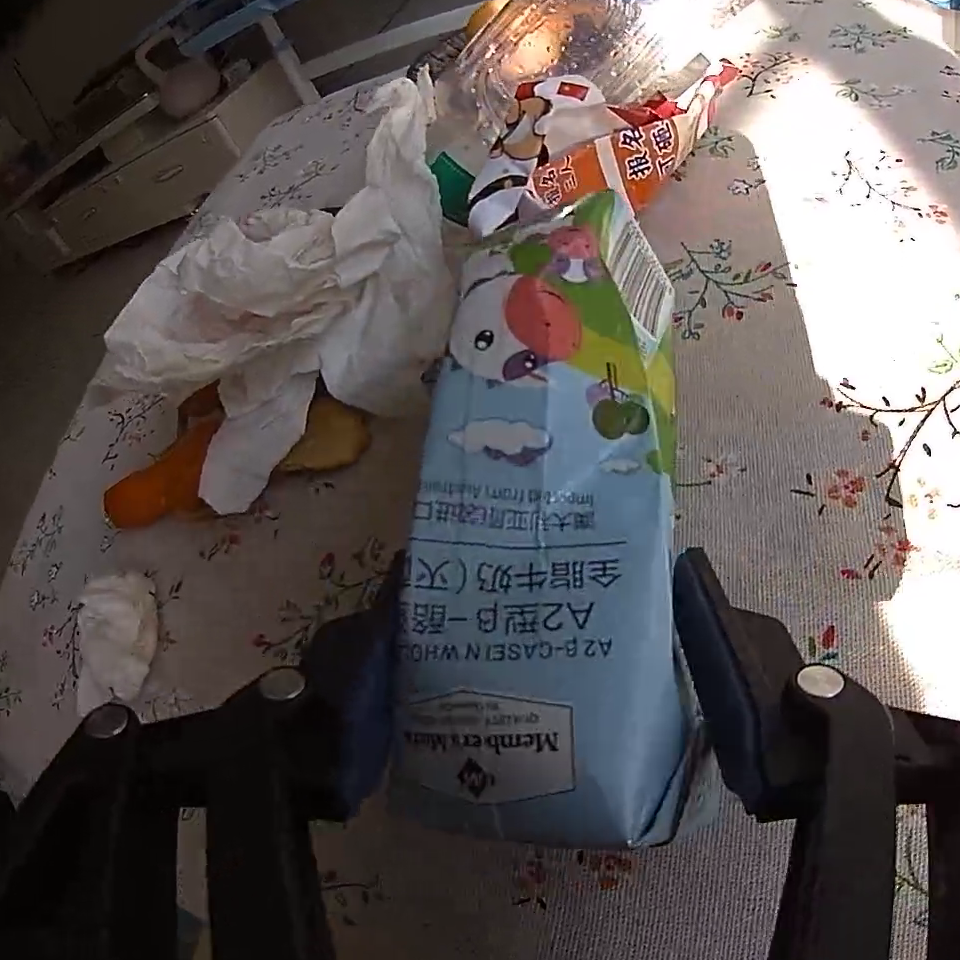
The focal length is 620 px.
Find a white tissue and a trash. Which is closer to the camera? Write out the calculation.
White tissue: at (114, 604), depth ≈ 16.3 cm
Trash: at (542, 699), depth ≈ 8.4 cm
Comparison: 8.4 < 16.3
Closer: trash
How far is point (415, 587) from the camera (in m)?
0.097
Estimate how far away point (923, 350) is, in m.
0.148
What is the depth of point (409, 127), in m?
0.184
